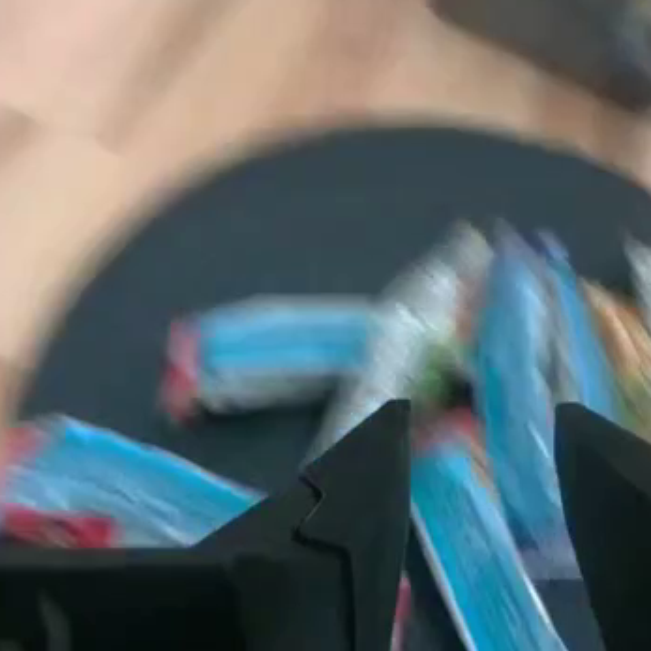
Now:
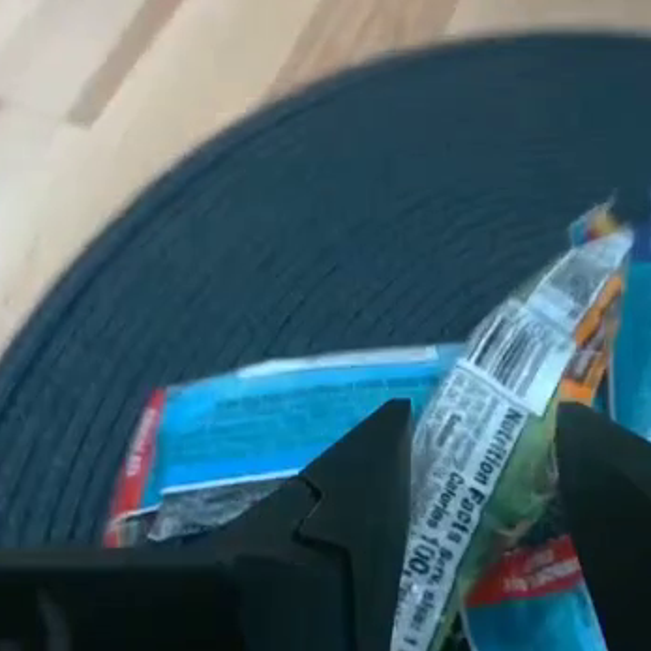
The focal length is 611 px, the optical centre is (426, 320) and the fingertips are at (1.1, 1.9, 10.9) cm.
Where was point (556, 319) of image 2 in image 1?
[447, 288]
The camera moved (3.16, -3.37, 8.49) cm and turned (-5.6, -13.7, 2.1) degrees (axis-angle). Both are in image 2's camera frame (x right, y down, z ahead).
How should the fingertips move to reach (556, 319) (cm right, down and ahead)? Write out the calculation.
In image 1: (447, 288)
Lens distortion: small
Corrected for the turn = (447, 288) rotated by (5.6, 13.7, -2.1) degrees = (596, 221)
Parallax in y = 221 - 319 = -98 px
Pixels from centre = 221 - 320 = -99 px
Depth = (focal length * move down - pixels from centre * move ahead) / parallax = (611 * (-3.37) - (-99) * 8.49) / (-98) = (-2059.07 - (-840.51)) / (-98) = -1218.56 / (-98) = 12.4 cm
Right of the camera = (x - centre x) * depth / focal length = (556 - 426) * 12.4 / 611 = 2.6 cm
Down from the camera = (y - centre y) * depth / focal length = (319 - 320) * 12.4 / 611 = 0.0 cm
Offset = (right, down, depth) - fingertips = (2.6, 0.0, 12.4) - (1.1, 1.9, 10.9) = (1.5, -1.9, 1.5) cm
If I closed now, would that point be between the fingertips? no
